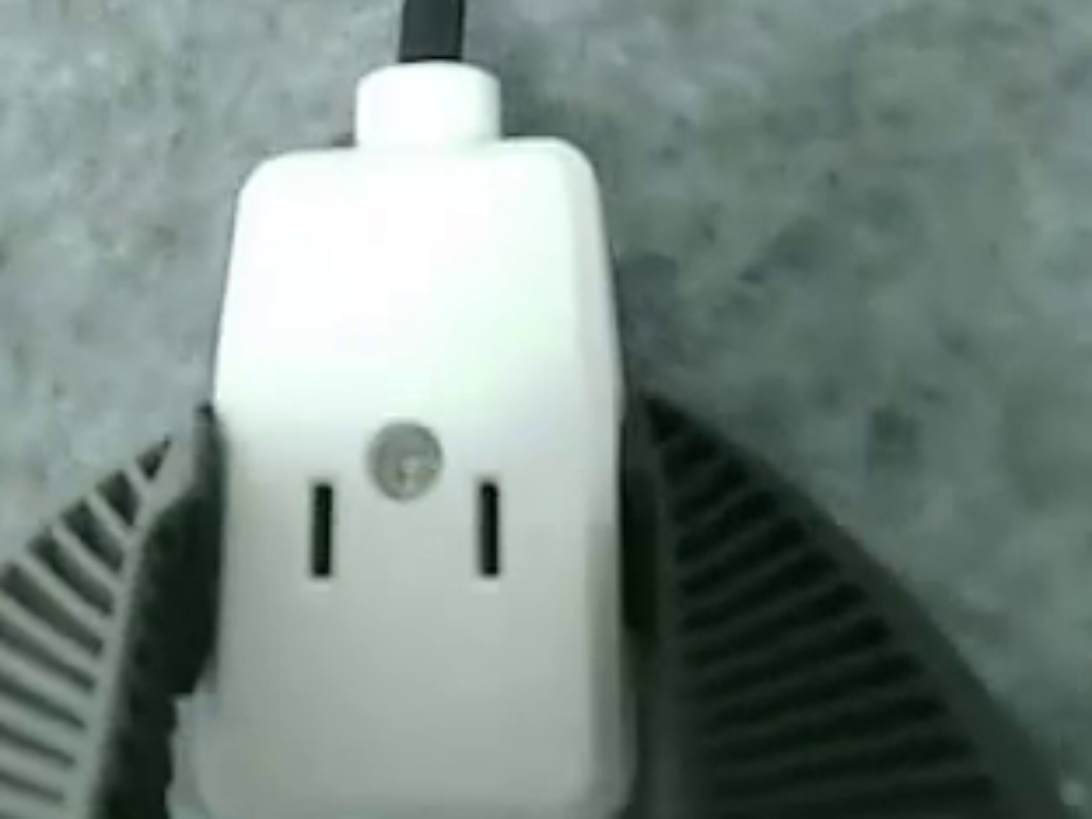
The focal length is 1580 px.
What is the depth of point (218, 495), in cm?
11.0
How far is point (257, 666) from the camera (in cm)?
10.4
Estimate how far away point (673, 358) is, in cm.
11.4
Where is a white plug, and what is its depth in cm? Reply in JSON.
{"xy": [369, 670], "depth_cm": 10.2}
